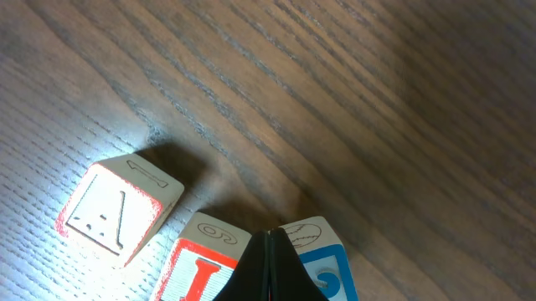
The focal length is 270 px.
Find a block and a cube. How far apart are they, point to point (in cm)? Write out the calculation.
Block: at (115, 210), depth ≈ 9.6 cm
Cube: at (316, 243), depth ≈ 10.5 cm
Gap in the image plane ≈ 7.5 cm
Depth gap = 10.5 - 9.6 = 0.9 cm
Straight-line distance = sqrt(gap in the image plane^2 + depth gap^2) = sqrt(7.5^2 + 0.9^2) = 7.6 cm
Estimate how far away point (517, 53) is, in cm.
12.6
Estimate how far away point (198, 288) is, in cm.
9.9
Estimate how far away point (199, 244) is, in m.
0.098
